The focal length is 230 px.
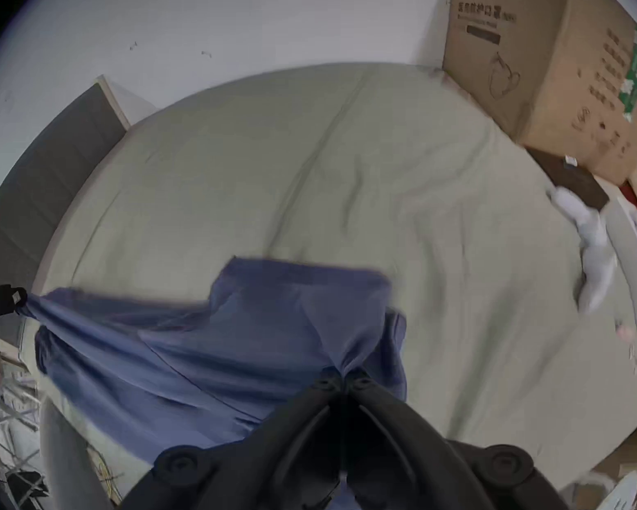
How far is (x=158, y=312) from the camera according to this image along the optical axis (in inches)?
9.41

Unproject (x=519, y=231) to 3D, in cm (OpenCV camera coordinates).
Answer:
(26.0, -3.7, 22.7)

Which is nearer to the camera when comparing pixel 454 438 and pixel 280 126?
pixel 454 438

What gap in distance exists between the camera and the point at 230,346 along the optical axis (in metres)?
0.20

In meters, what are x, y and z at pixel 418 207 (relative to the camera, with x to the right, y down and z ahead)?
(0.121, -0.060, 0.263)

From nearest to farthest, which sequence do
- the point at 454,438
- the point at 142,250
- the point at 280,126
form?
the point at 454,438 → the point at 142,250 → the point at 280,126

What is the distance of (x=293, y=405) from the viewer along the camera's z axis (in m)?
0.07

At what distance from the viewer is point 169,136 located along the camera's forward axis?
53.4cm

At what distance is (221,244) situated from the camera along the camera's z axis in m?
0.28

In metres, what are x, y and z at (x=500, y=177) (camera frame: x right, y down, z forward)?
(0.285, -0.132, 0.281)

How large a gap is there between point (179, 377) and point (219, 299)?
0.319 feet

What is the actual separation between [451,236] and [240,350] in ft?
0.83

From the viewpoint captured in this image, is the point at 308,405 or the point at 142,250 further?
the point at 142,250

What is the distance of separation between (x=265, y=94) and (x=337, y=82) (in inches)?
7.93

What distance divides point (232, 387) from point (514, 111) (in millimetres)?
678

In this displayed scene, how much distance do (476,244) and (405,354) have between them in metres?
0.15

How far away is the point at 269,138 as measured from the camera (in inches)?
15.58

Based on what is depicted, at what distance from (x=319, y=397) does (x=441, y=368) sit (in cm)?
15.0

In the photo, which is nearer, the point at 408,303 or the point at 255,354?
the point at 255,354

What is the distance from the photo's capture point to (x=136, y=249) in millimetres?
309

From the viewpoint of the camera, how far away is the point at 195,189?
1.156 ft

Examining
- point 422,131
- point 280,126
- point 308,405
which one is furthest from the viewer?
point 280,126

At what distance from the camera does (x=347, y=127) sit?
0.38 metres
